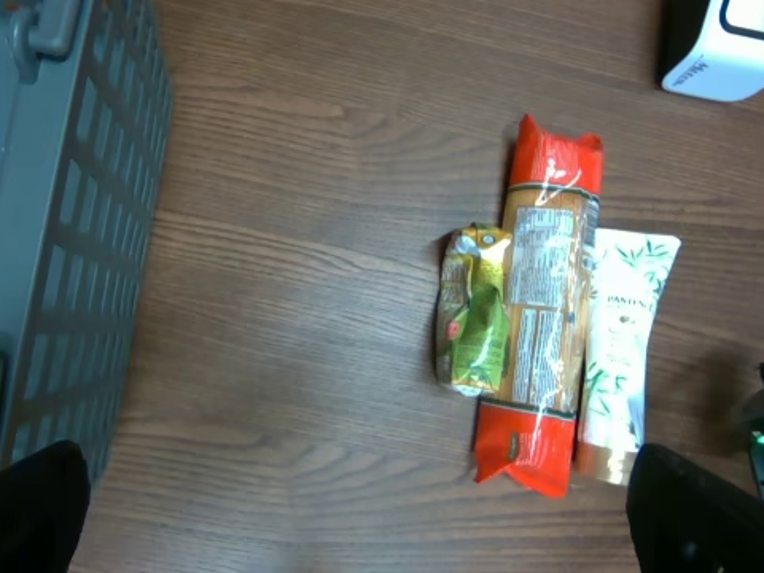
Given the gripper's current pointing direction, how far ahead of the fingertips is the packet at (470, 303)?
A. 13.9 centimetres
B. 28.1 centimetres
B
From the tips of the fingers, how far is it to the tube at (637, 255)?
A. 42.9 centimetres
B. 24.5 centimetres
A
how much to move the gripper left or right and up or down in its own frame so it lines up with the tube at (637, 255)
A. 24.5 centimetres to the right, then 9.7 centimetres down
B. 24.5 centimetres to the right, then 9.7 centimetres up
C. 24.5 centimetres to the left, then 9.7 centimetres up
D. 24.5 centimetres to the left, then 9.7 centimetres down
A
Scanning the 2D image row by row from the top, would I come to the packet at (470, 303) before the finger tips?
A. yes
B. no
A
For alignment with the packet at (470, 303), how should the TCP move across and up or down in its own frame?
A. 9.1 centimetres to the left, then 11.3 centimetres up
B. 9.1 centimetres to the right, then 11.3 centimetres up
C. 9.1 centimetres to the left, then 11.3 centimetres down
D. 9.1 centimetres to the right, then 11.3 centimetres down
D
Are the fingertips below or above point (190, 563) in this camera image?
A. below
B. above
B
